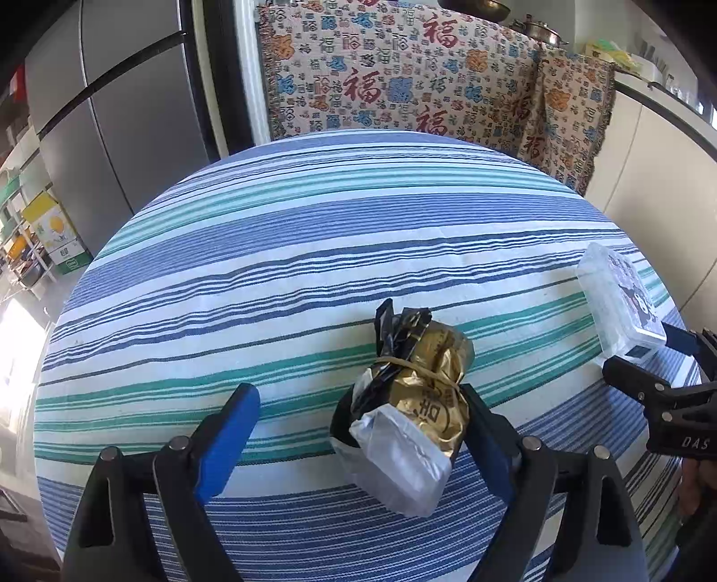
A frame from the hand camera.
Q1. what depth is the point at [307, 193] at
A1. 22.0 cm

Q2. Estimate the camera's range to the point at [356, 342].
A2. 13.0 cm

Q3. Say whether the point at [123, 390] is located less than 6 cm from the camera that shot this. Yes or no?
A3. no

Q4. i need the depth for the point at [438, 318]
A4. 13.9 cm

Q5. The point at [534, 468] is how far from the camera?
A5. 5.4 cm

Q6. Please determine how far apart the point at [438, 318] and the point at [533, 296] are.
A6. 7.3 cm

